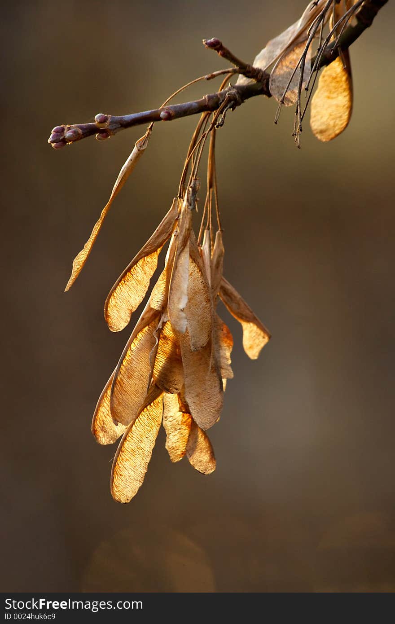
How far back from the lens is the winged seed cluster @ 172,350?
Roughly 159 mm from the viewpoint.

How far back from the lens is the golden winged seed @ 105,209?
Roughly 158 mm from the viewpoint.

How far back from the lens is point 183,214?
Roughly 160 mm from the viewpoint.

